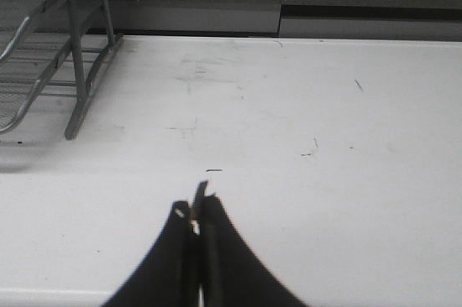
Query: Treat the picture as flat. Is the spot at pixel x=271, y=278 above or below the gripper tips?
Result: below
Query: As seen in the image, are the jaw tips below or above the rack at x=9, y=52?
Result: below
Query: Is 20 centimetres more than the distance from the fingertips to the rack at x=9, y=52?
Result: nope
